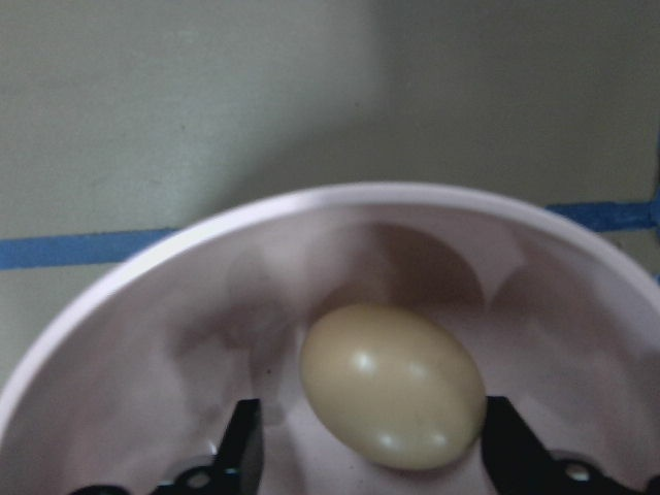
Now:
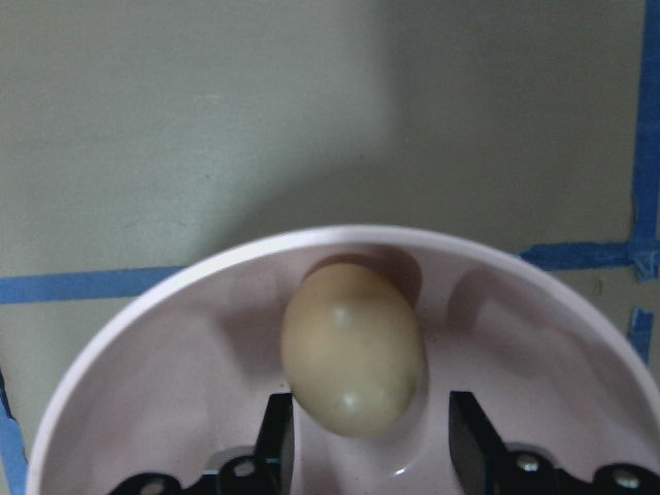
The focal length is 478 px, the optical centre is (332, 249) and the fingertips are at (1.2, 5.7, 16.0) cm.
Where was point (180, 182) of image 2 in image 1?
[152, 133]
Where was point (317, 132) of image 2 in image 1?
[305, 76]
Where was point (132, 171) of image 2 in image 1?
[97, 121]
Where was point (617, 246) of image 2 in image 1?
[639, 207]
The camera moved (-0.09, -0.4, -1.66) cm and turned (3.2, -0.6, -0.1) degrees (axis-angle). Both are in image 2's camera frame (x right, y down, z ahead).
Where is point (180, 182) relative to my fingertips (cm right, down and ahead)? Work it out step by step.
In image 1: (152, 133)
Lens distortion: small
Without the rotation = (152, 133) rotated by (-3.2, 0.6, 0.1) degrees = (160, 161)
Parallax in y = 161 - 182 = -21 px
Pixels from centre = 161 - 249 = -88 px
Depth = (focal length · move down - pixels from centre · move ahead) / parallax = (478 · (-0.4) - (-88) · (-1.66)) / (-21) = (-191.2 - 146.08) / (-21) = -337.28 / (-21) = 16.1 cm
Right of the camera = (x - centre x) · depth / focal length = (180 - 332) · 16.1 / 478 = -5.1 cm
Down from the camera = (y - centre y) · depth / focal length = (182 - 249) · 16.1 / 478 = -2.3 cm
Offset = (right, down, depth) - fingertips = (-5.1, -2.3, 16.1) - (1.2, 5.7, 16.0) = (-6.3, -8.0, 0.1) cm
Between the fingers? no
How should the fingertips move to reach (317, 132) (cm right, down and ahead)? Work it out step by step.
In image 1: (305, 76)
Lens distortion: small
Without the rotation = (305, 76) rotated by (-3.2, 0.6, 0.1) degrees = (311, 106)
Parallax in y = 106 - 132 = -26 px
Pixels from centre = 106 - 249 = -143 px
Depth = (focal length · move down - pixels from centre · move ahead) / parallax = (478 · (-0.4) - (-143) · (-1.66)) / (-26) = (-191.2 - 237.38) / (-26) = -428.58 / (-26) = 16.5 cm
Right of the camera = (x - centre x) · depth / focal length = (317 - 332) · 16.5 / 478 = -0.5 cm
Down from the camera = (y - centre y) · depth / focal length = (132 - 249) · 16.5 / 478 = -4.0 cm
Offset = (right, down, depth) - fingertips = (-0.5, -4.0, 16.5) - (1.2, 5.7, 16.0) = (-1.7, -9.7, 0.5) cm
Between the fingers? no
